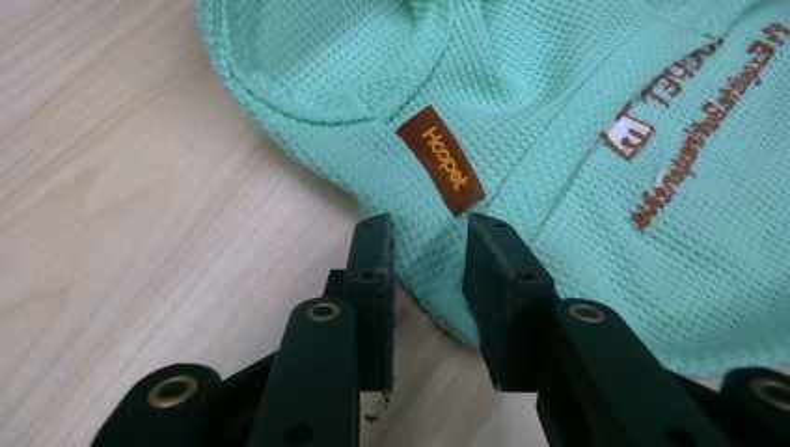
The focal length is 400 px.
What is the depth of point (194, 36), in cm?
13.8
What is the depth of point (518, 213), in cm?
9.9
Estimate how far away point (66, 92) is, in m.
0.13
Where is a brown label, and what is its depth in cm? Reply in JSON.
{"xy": [423, 133], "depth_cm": 10.4}
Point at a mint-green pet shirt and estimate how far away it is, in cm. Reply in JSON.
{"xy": [610, 103], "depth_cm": 11.0}
